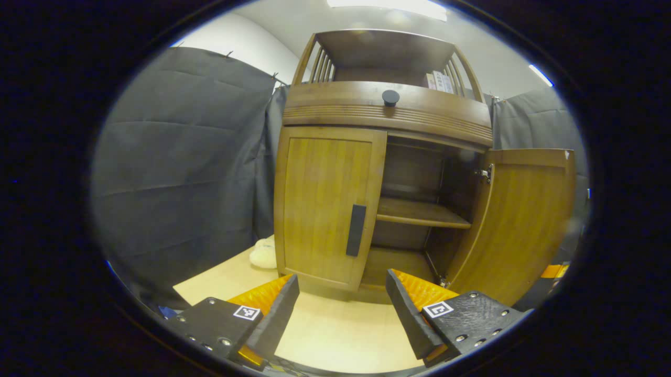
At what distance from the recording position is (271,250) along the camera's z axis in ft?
2.206

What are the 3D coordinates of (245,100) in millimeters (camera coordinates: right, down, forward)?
(-736, -822, 1041)

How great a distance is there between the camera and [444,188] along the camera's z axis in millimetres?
620

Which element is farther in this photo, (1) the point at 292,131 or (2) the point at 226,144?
(2) the point at 226,144

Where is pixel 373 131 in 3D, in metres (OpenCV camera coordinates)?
(0.088, -0.154, 0.363)

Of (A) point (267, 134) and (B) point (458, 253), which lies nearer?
(B) point (458, 253)

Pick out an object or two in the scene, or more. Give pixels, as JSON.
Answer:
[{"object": "shelf", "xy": [420, 215]}, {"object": "worktop", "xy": [336, 330]}]

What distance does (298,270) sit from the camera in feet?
1.579

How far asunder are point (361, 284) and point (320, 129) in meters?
0.521

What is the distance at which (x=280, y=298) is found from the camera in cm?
9.9

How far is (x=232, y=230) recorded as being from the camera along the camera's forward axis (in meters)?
1.072

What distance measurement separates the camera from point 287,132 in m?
0.416

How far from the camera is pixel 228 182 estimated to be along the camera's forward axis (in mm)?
1042

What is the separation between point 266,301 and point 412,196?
74.8 centimetres

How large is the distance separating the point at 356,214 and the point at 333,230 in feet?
0.285

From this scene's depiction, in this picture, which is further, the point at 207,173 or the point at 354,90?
the point at 207,173

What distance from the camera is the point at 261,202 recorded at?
1310 mm

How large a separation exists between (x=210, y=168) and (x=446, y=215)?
50.45 inches
